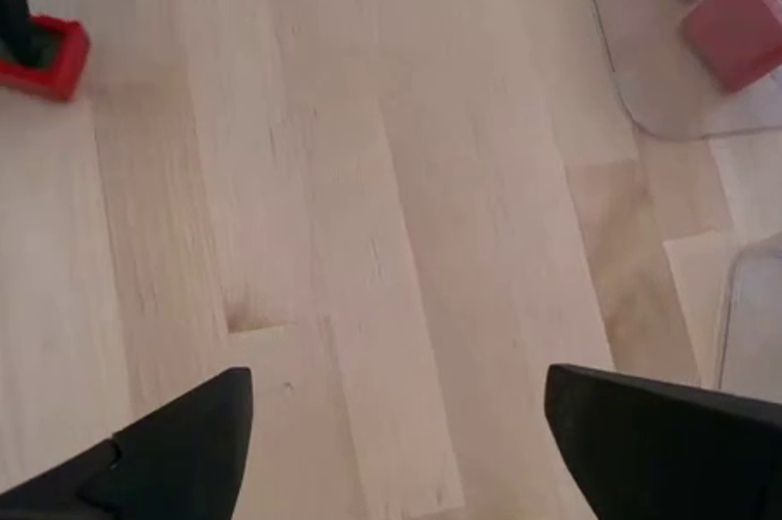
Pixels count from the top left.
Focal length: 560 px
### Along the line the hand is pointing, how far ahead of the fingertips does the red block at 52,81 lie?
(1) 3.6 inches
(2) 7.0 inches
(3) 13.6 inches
(2)

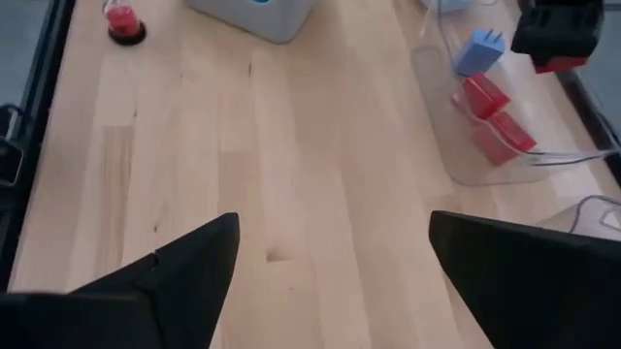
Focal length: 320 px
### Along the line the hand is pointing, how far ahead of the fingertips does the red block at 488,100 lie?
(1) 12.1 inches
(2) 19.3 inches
(1)

